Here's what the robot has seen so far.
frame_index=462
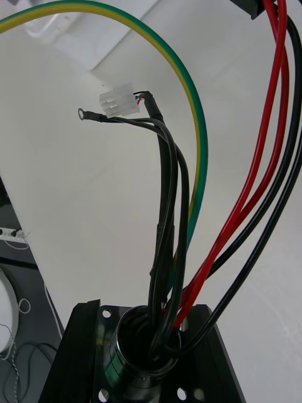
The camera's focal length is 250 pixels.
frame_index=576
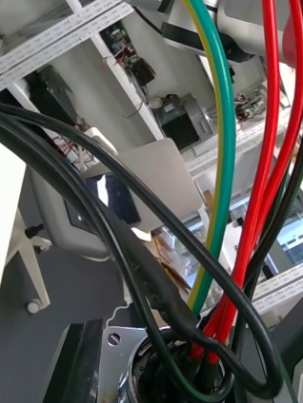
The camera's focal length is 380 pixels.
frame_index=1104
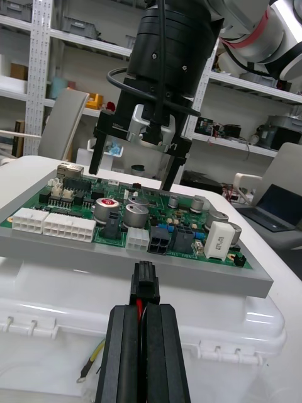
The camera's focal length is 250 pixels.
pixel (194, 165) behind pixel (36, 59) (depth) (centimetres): 88
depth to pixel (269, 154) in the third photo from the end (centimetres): 26
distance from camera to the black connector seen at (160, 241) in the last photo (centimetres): 17
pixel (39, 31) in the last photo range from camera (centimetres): 215
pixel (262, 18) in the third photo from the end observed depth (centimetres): 27
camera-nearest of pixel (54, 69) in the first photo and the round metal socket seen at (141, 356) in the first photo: round metal socket seen at (141, 356) in the first photo
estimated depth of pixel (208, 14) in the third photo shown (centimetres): 26
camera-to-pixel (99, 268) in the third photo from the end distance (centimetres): 35
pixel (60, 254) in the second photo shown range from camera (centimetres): 228
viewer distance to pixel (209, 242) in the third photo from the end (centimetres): 29
